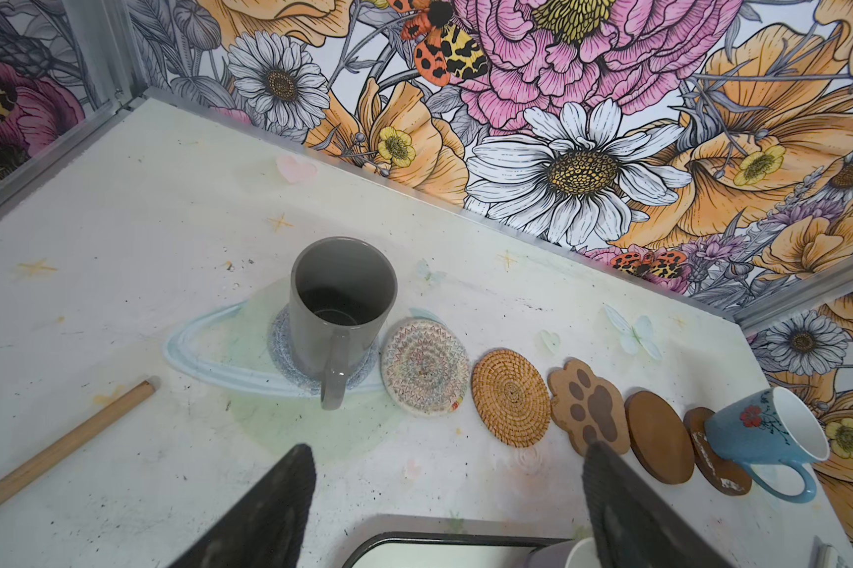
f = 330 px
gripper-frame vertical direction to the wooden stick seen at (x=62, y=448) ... down
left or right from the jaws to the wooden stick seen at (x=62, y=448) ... left
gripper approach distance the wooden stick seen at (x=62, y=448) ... 9.7 cm
